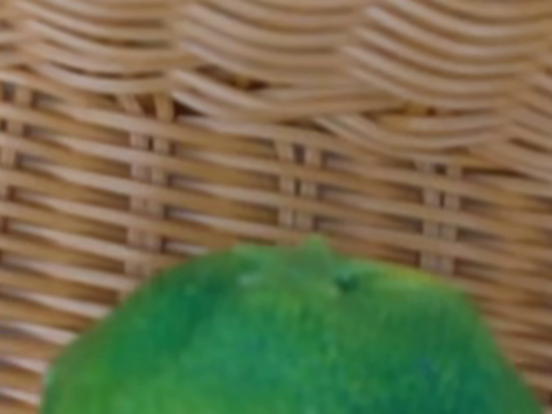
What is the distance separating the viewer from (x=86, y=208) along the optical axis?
17.2cm

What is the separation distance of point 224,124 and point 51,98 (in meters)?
0.029

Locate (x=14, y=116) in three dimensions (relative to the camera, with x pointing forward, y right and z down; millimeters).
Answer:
(171, -43, -15)

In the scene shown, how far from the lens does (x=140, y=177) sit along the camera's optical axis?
0.173m

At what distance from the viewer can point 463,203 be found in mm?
181

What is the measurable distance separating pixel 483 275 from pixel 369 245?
0.066ft

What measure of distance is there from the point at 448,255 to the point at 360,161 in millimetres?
22

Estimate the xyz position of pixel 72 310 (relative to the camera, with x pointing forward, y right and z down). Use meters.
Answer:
(0.172, -0.034, 0.017)

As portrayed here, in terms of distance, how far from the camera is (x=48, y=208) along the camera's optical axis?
0.172 meters

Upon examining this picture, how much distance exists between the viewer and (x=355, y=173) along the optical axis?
0.179 metres

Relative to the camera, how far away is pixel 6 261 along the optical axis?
173 mm

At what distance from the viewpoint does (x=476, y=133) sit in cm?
17.3

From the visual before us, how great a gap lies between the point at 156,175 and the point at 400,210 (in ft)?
0.135

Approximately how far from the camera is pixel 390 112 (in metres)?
0.173

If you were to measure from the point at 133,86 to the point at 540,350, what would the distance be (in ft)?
0.267

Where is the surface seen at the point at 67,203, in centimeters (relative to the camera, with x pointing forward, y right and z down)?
(17.2, -3.4, -0.1)

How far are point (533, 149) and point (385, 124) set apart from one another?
0.081ft

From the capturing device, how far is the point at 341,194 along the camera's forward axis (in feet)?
0.584
